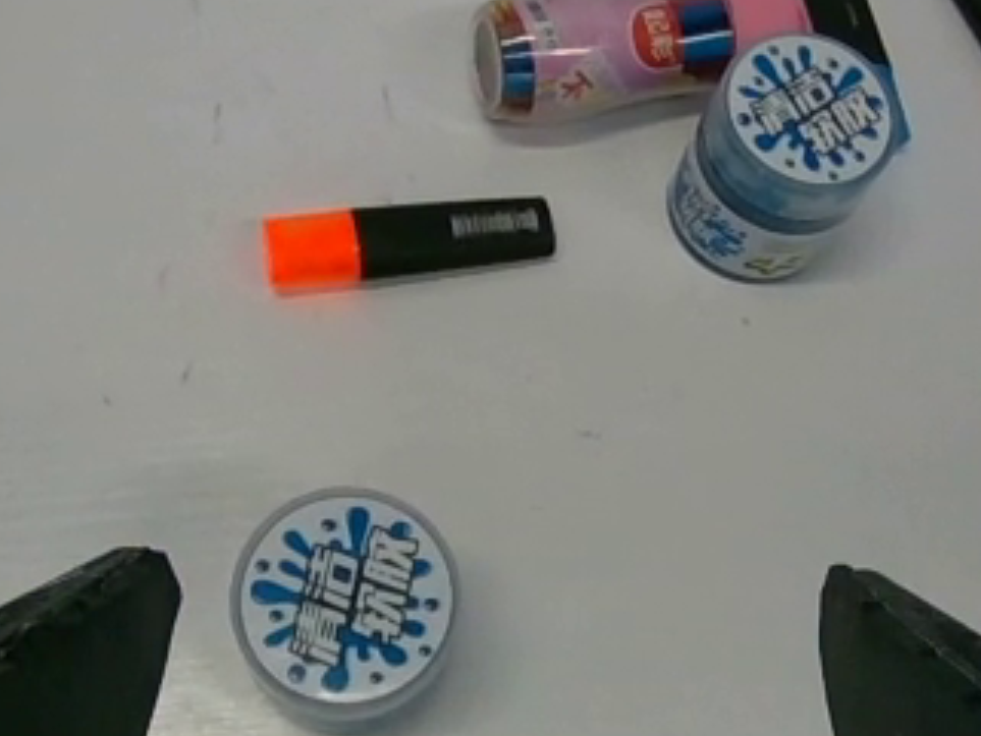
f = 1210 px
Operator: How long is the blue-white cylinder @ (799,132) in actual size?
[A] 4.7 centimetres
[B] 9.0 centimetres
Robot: [B]
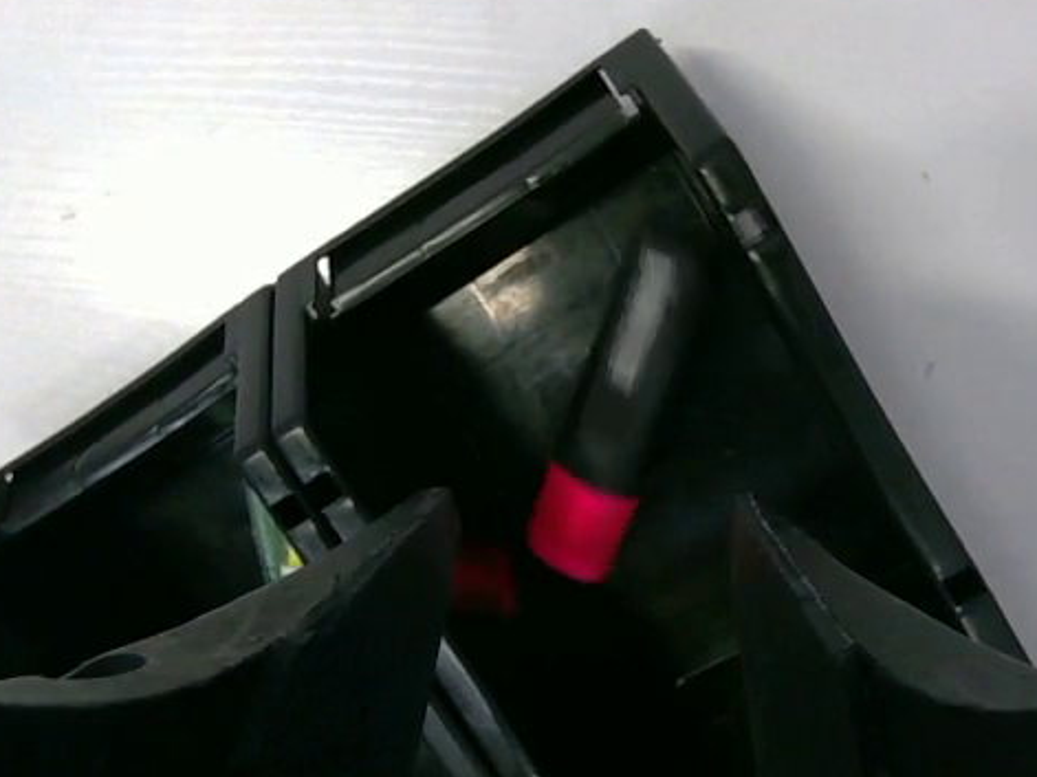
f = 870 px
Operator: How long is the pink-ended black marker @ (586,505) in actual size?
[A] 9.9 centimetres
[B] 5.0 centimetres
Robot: [A]
